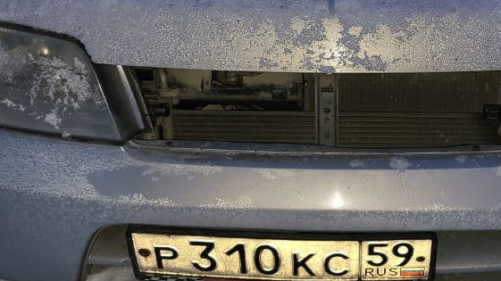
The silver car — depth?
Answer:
The estimated depth of the silver car from the camera is 1.87 m.
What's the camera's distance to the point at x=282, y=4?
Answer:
The point at x=282, y=4 sits 1.90 m from the camera.
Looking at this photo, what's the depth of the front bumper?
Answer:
In this image, the depth of the front bumper is roughly 1.88 m.
